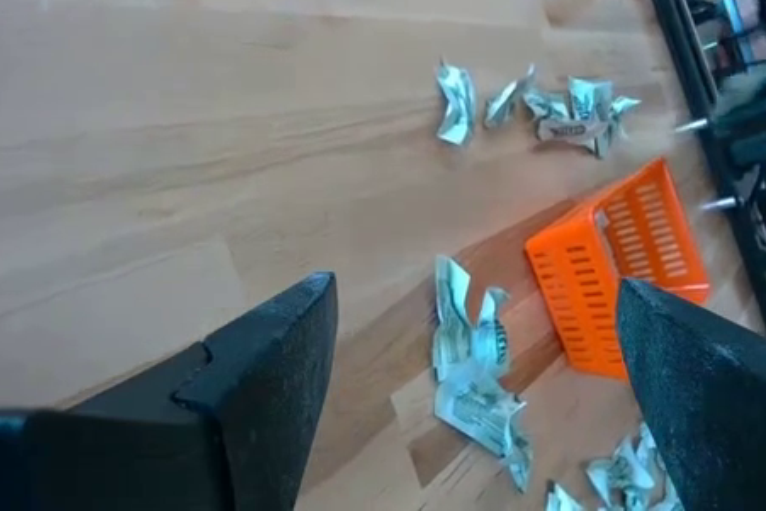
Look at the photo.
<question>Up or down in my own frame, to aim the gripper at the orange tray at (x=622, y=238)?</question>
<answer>down</answer>
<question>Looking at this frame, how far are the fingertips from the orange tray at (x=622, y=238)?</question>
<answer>about 0.357 m</answer>
